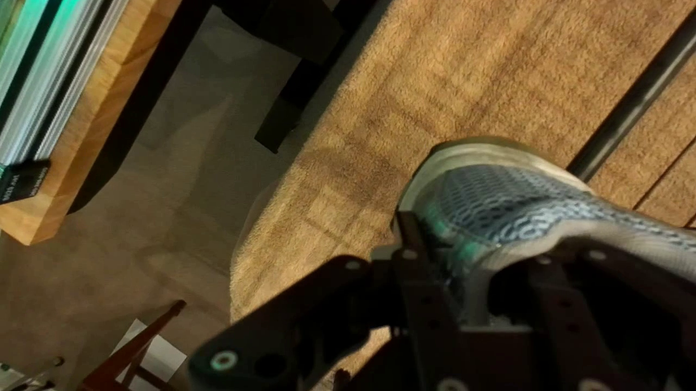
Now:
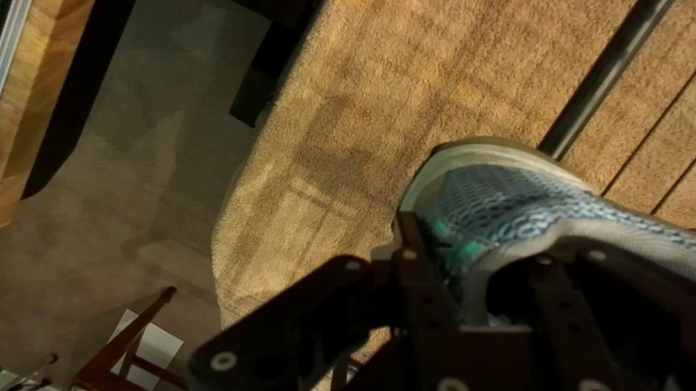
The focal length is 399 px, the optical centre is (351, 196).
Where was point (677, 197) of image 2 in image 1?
hidden
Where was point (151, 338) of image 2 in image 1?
[157, 350]
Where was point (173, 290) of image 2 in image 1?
[182, 304]
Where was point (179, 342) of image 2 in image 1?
[183, 356]
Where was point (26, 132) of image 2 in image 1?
[82, 157]
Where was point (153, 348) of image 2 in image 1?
[157, 361]
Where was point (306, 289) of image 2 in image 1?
on the gripper
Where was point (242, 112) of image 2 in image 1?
[266, 139]
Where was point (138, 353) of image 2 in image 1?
[142, 364]
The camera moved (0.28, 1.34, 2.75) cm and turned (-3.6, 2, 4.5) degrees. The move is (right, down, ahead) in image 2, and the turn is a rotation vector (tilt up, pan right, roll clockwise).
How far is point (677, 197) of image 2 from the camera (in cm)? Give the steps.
In image 1: hidden, so can't triangulate
Depth: about 35.0 cm
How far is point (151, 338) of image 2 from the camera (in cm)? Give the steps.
In image 1: (157, 350)
Lens distortion: small
With the camera's turn undone = (157, 350) rotated by (3.6, -2, -4.5) degrees = (156, 339)
Shift in x = 156 - 151 = 5 px, too small to triangulate
Depth: about 159.4 cm
